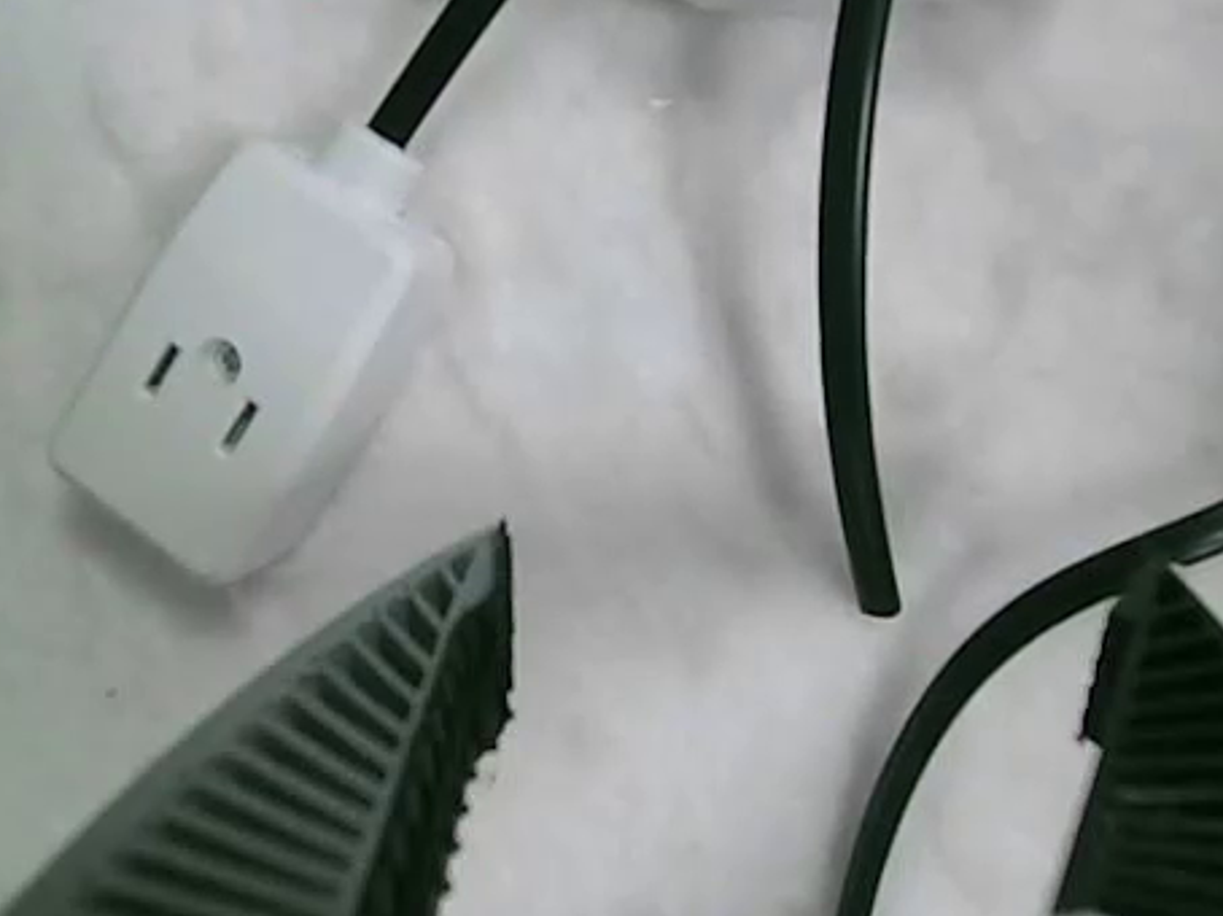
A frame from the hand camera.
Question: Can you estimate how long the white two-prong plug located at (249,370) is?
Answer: ~1.9 inches

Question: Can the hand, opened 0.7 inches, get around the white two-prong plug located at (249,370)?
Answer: no

